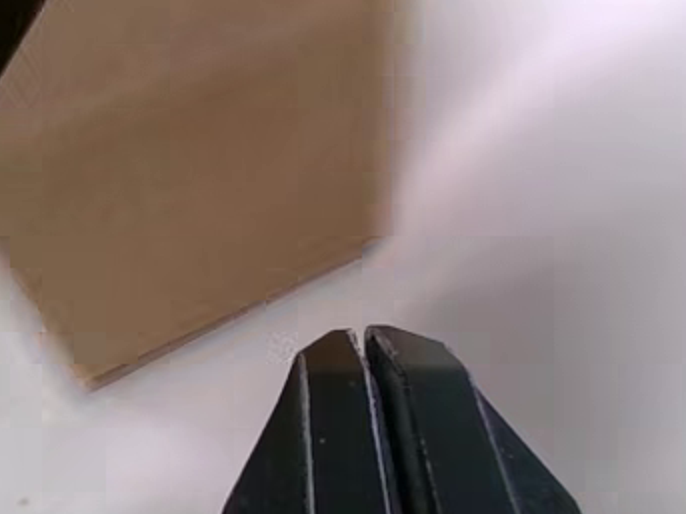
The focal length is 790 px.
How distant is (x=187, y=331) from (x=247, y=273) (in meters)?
0.016

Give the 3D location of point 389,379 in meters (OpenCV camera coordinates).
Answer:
(0.005, 0.012, 0.079)

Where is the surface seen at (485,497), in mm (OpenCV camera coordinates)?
(12, 20, 64)

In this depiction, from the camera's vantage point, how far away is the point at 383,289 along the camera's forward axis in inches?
5.97

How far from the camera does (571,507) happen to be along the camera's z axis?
66mm

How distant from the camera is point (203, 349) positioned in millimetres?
146

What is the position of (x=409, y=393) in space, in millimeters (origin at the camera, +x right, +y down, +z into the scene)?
(6, 13, 75)

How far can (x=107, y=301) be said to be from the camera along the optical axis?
129 mm

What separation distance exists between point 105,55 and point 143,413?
0.226 ft

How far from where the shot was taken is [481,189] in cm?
16.2

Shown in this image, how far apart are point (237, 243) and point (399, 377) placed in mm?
63

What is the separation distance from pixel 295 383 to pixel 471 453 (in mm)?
20

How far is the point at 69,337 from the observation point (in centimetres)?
13.1

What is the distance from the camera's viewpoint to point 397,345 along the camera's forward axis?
0.285 feet

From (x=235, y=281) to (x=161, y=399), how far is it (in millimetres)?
26

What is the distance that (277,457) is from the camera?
6.9 cm

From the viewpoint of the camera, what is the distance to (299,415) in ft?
0.241
